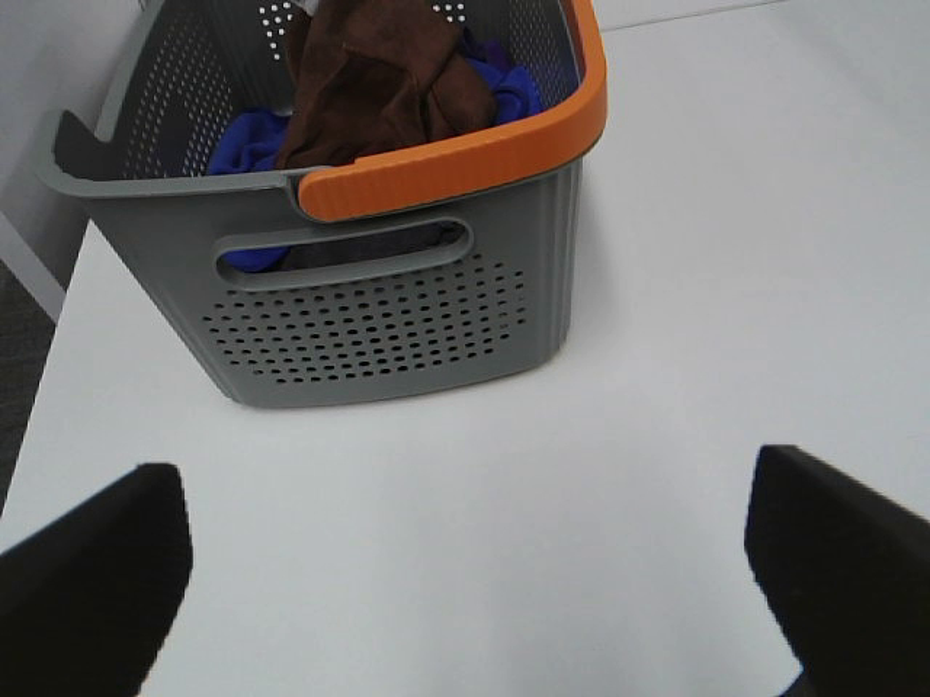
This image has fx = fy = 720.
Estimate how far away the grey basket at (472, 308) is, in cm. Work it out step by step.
Actual span: about 29.2 cm
Edge pixels: (101, 115), (551, 356)
Span in the image = sqrt((551 - 101)^2 + (356 - 115)^2) = 510 px
Depth = focal length * actual span / span in the image = 720 * 29.2 / 510 = 41.2 cm
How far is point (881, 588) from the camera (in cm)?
8.8
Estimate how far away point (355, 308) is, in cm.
36.9
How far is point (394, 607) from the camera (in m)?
0.368
